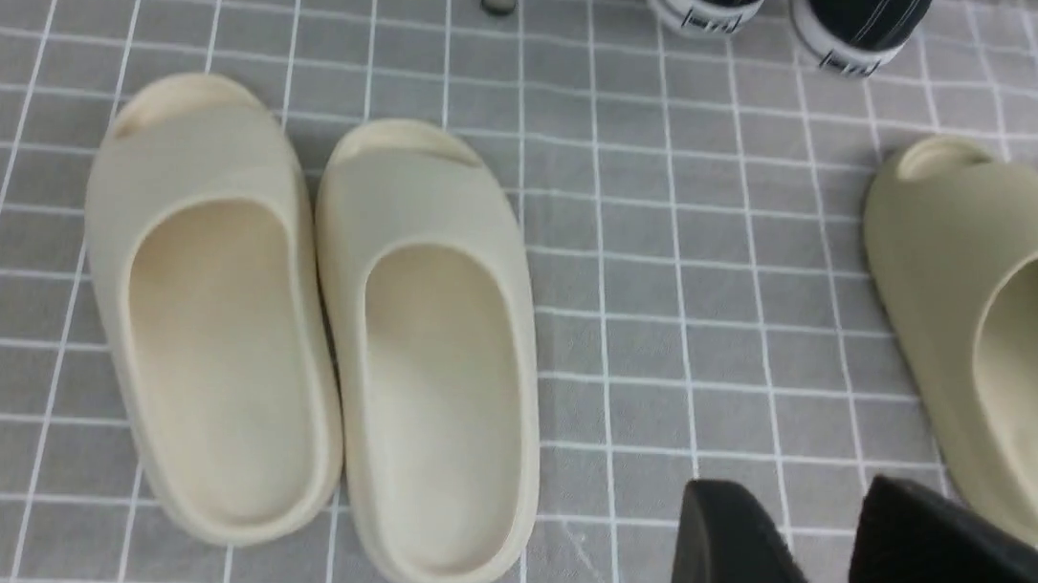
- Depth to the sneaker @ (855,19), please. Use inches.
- 18 in
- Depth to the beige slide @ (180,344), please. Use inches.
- 17 in
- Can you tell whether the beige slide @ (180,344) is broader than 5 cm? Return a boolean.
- true
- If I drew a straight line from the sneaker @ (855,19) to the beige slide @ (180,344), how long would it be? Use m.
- 0.39 m
